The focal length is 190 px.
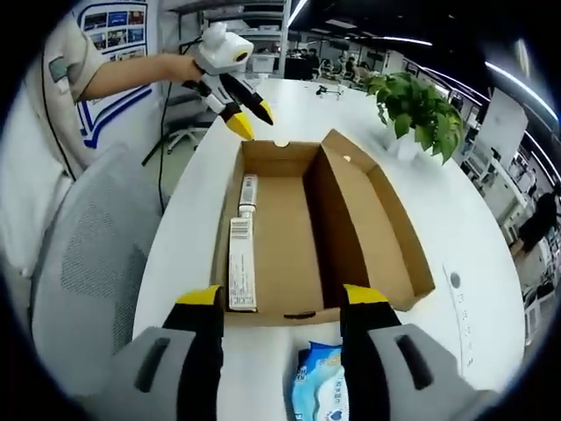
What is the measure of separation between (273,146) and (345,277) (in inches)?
10.13

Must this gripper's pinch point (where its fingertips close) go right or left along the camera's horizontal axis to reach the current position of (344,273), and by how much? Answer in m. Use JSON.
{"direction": "right", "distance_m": 0.069}

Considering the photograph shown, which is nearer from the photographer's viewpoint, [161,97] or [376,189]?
[376,189]

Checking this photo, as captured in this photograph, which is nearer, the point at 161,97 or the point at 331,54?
the point at 161,97

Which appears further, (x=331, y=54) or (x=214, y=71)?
(x=331, y=54)

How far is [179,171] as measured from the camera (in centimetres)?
159.1

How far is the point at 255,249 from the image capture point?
10.85 inches

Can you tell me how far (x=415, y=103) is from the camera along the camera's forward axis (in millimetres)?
353

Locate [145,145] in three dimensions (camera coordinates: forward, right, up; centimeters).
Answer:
(155.7, -151.0, 69.2)

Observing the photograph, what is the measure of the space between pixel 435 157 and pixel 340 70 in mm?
5654

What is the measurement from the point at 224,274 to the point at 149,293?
5.97 inches

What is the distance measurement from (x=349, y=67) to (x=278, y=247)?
645.2 centimetres

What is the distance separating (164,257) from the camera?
0.249 metres

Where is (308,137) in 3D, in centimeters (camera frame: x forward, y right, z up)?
(53.8, 8.6, 21.7)

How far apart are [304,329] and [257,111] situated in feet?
1.169

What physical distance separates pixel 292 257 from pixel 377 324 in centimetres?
21.4

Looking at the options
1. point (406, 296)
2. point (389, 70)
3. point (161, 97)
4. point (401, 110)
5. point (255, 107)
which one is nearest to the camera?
point (406, 296)

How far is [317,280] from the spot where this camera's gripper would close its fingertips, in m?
0.137

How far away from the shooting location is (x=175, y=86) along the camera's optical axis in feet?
4.853

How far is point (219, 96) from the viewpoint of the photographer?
0.212m

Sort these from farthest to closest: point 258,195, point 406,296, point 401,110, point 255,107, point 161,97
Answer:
point 161,97
point 401,110
point 258,195
point 255,107
point 406,296

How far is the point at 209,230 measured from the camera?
29.4 centimetres

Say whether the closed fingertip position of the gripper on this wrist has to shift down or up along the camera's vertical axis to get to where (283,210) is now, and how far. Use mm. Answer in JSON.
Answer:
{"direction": "up", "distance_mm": 51}

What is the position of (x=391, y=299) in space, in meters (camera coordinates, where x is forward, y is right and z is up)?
(0.170, 0.130, -0.109)

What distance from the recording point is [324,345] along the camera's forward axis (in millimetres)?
157

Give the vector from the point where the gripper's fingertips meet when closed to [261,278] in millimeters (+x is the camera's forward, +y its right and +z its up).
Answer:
(118, -39, -45)

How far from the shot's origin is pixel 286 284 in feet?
0.793
